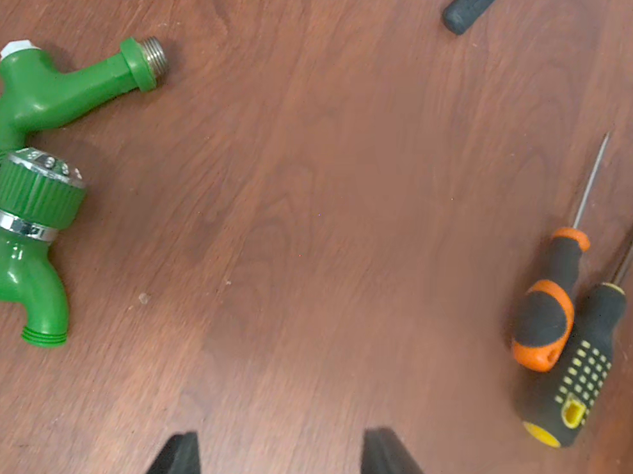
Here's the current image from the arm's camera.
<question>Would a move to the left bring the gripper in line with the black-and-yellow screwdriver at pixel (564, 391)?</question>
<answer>no</answer>
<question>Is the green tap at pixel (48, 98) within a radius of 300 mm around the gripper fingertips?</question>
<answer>yes</answer>
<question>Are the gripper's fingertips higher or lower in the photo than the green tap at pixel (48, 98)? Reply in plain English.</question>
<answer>The gripper's fingertips are lower in the photo.</answer>
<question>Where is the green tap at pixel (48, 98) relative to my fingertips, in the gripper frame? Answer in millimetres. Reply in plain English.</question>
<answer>The fingertips will meet the green tap at pixel (48, 98) after a gripper-frame move of 126 mm left, 28 mm up and 161 mm forward.</answer>
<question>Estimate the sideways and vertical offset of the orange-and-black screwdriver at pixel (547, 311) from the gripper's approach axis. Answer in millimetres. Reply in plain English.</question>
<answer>To line the gripper up with the orange-and-black screwdriver at pixel (547, 311) in its own frame, it should move 144 mm right and 74 mm down.</answer>
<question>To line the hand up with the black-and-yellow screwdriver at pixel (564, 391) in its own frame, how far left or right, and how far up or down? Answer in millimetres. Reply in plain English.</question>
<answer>To line the gripper up with the black-and-yellow screwdriver at pixel (564, 391) in its own frame, it should move 148 mm right and 104 mm down.</answer>
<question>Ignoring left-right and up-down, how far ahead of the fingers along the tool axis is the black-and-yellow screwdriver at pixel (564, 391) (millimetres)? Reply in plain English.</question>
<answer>Around 98 mm to go.</answer>
